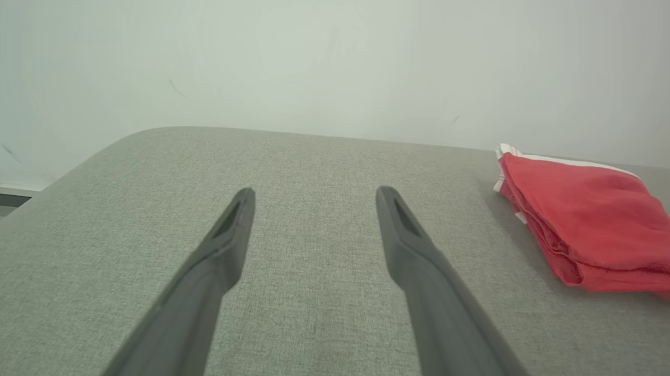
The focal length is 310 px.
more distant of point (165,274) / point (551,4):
Point (551,4)
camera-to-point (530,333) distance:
21.1cm
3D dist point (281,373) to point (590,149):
79.4cm
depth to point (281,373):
17.5cm
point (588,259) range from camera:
22.5cm
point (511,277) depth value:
24.7cm
